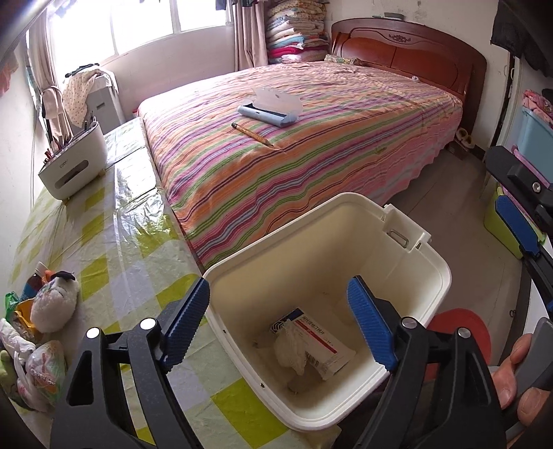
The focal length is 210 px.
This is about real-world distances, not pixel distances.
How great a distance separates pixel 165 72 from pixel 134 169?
243.6 cm

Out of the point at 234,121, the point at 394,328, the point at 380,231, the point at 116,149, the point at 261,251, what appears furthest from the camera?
the point at 116,149

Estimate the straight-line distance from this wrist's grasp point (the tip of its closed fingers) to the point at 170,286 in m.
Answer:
0.123

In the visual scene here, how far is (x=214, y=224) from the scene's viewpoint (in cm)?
29.9

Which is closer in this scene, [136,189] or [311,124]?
[136,189]

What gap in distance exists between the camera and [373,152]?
50.5 cm

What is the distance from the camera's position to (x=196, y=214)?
29.2 cm

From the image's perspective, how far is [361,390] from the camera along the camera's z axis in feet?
0.368

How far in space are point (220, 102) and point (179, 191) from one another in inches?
17.81

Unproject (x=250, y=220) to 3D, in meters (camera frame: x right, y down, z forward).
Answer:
(-0.045, -0.011, 0.345)

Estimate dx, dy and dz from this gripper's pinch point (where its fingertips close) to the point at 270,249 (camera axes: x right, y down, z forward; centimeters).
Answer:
(-0.7, -1.2, 8.0)

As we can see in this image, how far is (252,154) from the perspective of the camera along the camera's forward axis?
33.0 centimetres

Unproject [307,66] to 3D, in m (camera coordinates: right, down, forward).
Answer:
(0.218, -1.197, 1.248)

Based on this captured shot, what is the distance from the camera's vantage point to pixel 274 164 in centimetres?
34.1

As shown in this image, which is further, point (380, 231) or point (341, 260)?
point (341, 260)

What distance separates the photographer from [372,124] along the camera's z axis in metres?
0.464

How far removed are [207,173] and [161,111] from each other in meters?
0.660

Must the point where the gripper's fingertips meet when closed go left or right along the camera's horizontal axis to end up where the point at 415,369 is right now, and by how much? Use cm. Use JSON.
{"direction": "right", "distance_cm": 4.4}

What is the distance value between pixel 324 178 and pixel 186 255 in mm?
316

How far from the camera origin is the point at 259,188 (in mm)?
342

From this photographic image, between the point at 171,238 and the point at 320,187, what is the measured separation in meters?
0.310

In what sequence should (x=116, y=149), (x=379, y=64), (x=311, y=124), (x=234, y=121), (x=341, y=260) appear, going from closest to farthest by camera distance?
1. (x=341, y=260)
2. (x=311, y=124)
3. (x=234, y=121)
4. (x=116, y=149)
5. (x=379, y=64)

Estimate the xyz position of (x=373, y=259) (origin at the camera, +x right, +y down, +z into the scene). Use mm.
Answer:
(129, 45, 265)

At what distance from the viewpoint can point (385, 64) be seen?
1363mm

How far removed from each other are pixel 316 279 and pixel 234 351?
0.182 meters

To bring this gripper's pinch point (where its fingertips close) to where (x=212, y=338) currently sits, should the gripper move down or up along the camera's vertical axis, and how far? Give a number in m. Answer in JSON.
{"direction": "down", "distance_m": 0.057}

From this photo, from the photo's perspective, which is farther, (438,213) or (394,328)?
(438,213)
